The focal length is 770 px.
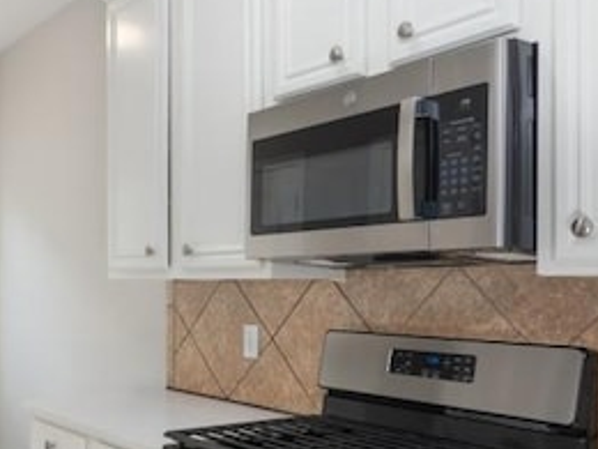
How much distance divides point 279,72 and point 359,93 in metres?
0.34

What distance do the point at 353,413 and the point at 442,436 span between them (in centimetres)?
29

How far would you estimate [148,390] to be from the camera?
2902 millimetres

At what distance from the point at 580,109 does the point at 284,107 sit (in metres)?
0.73

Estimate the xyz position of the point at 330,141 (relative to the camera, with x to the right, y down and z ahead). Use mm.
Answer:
(61, -189, 1894)

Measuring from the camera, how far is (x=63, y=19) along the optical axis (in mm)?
3920

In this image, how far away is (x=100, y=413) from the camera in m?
2.34

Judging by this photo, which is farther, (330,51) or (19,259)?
(19,259)

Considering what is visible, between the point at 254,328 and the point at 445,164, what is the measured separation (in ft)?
3.73

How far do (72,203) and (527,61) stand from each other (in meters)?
2.67

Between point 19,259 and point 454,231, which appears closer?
point 454,231

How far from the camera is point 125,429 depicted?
82.6 inches

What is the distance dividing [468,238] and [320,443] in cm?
60

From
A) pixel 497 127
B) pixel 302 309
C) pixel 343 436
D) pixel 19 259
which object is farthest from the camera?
pixel 19 259

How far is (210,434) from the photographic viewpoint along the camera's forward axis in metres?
1.89

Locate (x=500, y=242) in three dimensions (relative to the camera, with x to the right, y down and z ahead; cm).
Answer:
(36, 4, 153)

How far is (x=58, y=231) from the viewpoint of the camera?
3871mm

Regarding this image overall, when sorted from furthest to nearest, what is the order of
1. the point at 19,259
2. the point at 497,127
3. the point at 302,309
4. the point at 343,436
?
the point at 19,259 → the point at 302,309 → the point at 343,436 → the point at 497,127

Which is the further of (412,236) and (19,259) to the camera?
(19,259)

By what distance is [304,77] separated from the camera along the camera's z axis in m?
2.04

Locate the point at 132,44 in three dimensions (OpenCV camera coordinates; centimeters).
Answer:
(-58, -61, 268)

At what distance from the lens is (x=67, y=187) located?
12.5 feet

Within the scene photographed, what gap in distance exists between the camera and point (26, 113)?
4215 millimetres
